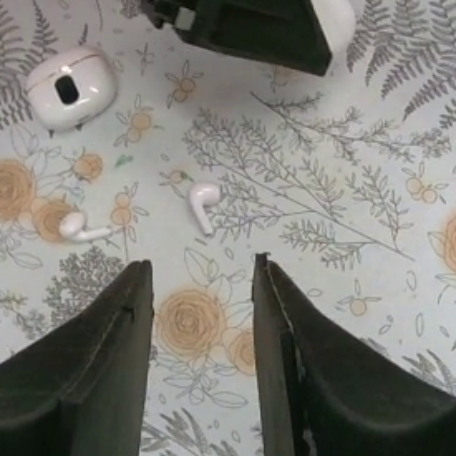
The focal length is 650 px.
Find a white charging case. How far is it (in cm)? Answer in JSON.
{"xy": [72, 87], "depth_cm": 39.7}
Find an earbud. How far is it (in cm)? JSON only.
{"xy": [204, 194], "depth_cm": 38.7}
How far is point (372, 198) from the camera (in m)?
0.380
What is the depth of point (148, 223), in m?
0.400
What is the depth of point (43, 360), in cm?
8.8
